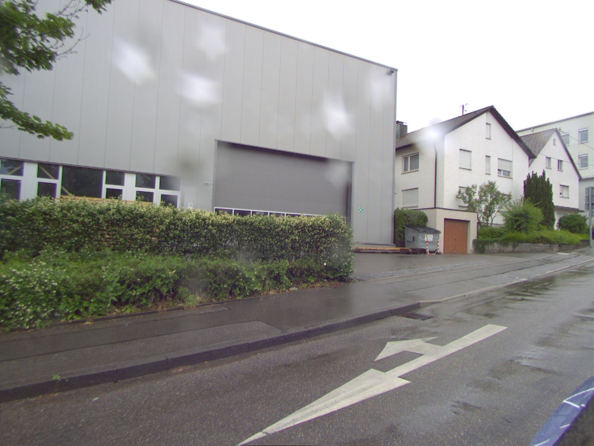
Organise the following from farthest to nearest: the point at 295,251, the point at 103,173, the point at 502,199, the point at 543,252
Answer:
the point at 502,199, the point at 543,252, the point at 103,173, the point at 295,251

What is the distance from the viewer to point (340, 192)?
69.7ft

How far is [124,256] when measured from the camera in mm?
6626

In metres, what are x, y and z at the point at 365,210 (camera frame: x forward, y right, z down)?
(21.52, 3.92, -0.71)

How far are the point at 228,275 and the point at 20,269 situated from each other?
3.24 meters

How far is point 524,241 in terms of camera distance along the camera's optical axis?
22638mm

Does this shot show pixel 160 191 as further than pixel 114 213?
Yes

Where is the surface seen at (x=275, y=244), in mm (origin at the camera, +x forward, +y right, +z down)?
(8547, -505, 478)

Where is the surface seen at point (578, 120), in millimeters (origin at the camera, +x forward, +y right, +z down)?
(51104, 37616, -13208)

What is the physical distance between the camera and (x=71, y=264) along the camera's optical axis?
5865 mm

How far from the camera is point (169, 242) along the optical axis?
7.43 metres

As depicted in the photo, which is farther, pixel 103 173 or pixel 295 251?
pixel 103 173

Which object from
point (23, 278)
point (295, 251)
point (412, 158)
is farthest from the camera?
point (412, 158)

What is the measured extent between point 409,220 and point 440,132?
832 centimetres

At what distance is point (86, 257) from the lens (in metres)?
6.56

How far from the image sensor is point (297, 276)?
835cm

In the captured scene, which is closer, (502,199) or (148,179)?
(148,179)

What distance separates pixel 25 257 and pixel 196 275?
9.71 ft

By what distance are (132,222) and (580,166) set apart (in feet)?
168

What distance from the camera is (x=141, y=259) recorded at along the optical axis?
21.9 feet

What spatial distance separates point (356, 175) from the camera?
69.8 ft

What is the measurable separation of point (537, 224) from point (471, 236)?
12.4ft

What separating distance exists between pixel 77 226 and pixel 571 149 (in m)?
61.7
